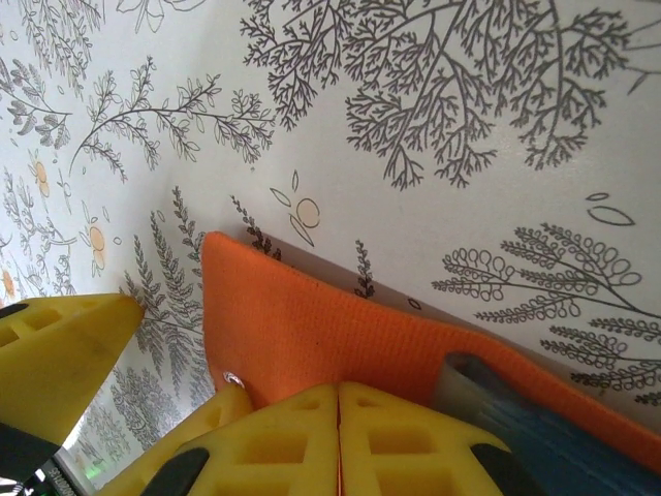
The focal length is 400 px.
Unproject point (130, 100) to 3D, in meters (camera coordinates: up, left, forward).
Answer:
(0.050, 0.069, 0.136)

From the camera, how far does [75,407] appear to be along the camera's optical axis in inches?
6.09

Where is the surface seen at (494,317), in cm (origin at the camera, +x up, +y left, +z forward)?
(-1.3, -3.1, 7.7)

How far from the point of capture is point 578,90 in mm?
61

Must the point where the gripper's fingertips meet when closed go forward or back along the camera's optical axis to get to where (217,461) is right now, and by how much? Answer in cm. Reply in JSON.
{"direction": "back", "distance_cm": 3.3}

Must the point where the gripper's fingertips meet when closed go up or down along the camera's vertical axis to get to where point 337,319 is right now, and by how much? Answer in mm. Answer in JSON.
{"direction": "up", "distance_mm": 20}

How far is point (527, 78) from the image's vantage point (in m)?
0.065

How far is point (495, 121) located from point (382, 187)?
0.026m

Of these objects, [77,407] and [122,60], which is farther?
[77,407]

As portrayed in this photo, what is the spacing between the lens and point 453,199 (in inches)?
3.02

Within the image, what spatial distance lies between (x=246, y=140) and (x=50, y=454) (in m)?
0.145

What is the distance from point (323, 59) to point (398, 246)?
43mm

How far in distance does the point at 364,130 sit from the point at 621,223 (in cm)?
4.9

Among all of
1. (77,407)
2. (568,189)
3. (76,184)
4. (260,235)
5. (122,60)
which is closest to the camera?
(568,189)

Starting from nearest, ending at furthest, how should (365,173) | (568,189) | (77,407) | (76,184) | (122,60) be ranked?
(568,189) → (365,173) → (122,60) → (77,407) → (76,184)

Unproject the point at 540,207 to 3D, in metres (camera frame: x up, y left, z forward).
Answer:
(0.007, -0.035, 0.068)

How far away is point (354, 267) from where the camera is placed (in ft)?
0.310

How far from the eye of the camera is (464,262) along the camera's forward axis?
0.257 ft

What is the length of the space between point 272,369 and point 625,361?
0.081m

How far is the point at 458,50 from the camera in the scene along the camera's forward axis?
2.76 inches

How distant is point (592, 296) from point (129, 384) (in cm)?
19.8

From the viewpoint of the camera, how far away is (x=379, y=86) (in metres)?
0.080

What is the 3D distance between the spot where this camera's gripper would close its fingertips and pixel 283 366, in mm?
20

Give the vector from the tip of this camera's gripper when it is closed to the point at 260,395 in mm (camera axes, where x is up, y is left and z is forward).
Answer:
(-8, 23, 25)

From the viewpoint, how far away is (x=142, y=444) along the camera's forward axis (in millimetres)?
201

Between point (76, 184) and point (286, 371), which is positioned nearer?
point (286, 371)

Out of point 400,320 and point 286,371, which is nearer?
point 400,320
